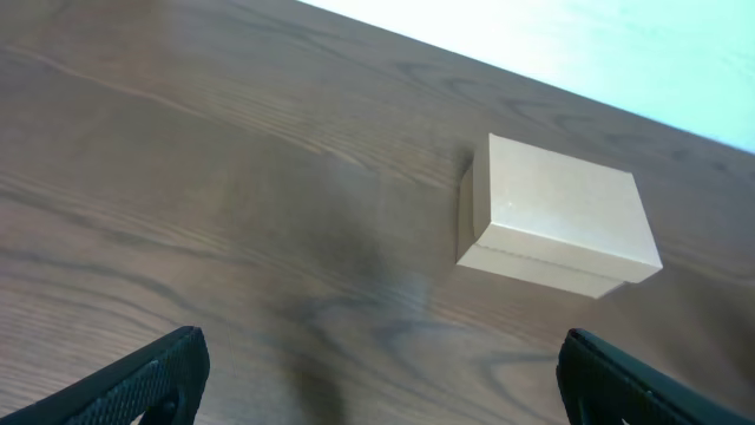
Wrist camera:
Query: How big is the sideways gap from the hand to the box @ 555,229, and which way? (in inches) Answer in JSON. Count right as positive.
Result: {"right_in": 7.2}
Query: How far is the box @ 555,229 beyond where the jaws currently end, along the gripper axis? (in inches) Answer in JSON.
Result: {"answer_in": 11.1}
